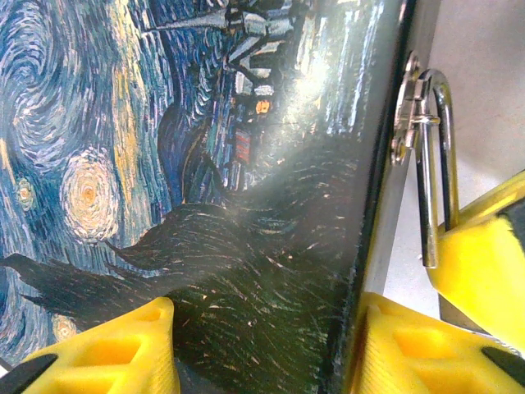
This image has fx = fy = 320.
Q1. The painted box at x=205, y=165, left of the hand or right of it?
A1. left

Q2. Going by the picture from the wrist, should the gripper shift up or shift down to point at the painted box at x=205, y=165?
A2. up

